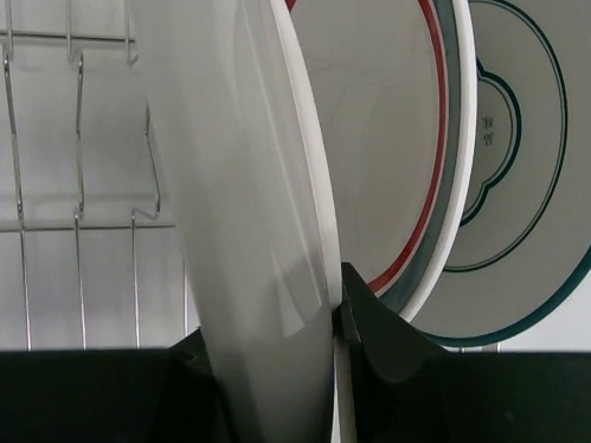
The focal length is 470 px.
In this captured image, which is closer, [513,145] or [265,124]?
[265,124]

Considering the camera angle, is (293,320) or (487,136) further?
(487,136)

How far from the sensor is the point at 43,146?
290 millimetres

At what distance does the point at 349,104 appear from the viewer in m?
0.192

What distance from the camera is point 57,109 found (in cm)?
28.8

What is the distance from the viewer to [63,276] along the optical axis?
0.302 meters

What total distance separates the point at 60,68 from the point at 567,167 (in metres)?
0.281

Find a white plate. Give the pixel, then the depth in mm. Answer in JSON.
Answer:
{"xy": [231, 152], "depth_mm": 63}

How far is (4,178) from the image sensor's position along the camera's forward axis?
0.289 meters

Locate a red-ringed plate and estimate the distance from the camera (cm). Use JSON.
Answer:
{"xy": [385, 92], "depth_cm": 17.0}

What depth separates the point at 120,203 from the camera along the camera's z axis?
30.3 centimetres

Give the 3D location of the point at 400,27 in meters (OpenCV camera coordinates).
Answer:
(0.037, -0.068, 0.159)

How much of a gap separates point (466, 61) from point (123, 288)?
26.2cm

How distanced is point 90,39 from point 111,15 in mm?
20

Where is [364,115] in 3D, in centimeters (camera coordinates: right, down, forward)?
(2.8, -4.2, 18.4)

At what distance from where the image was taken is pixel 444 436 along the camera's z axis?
0.102 feet

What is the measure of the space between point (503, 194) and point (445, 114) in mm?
80

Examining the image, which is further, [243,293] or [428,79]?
[428,79]

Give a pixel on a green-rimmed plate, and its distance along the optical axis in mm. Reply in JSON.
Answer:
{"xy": [551, 128], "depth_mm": 174}

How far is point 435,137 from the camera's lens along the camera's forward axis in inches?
5.63
